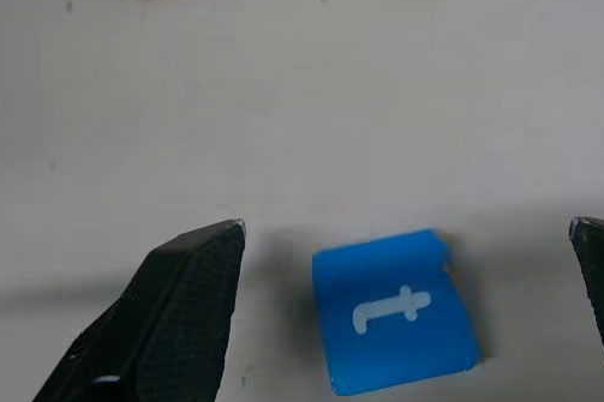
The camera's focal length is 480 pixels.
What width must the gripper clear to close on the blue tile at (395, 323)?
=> 1.2in
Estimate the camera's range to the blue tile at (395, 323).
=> 3.8in
